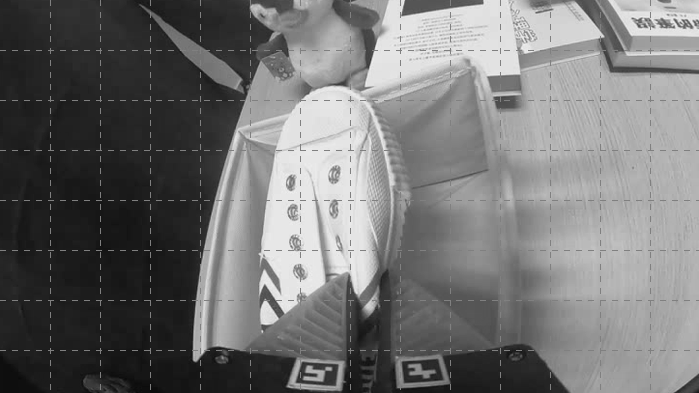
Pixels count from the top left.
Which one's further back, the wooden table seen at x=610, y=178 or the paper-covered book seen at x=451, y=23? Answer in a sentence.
Of the pair the wooden table seen at x=610, y=178 and the paper-covered book seen at x=451, y=23, the one farther out is the paper-covered book.
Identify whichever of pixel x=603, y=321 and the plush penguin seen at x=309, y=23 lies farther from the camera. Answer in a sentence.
Comparing pixel x=603, y=321 with the plush penguin seen at x=309, y=23, the object at greater depth is the plush penguin seen at x=309, y=23.
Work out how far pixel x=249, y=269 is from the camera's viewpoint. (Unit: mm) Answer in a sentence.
Measured from the camera, pixel x=249, y=269 is 241 millimetres away.
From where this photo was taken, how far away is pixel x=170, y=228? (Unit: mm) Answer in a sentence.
The distance between the lens and pixel x=170, y=228 is 761 millimetres.
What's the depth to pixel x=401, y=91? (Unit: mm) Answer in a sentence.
From the viewpoint of this photo, pixel x=401, y=91 is 182 millimetres away.
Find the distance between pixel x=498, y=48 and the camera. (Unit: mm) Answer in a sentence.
The depth at pixel x=498, y=48 is 258 millimetres.
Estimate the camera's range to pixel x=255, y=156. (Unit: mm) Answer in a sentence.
Relative to the camera, pixel x=255, y=156 sits at a depth of 266 millimetres.
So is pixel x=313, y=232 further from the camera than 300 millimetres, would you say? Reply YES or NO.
NO
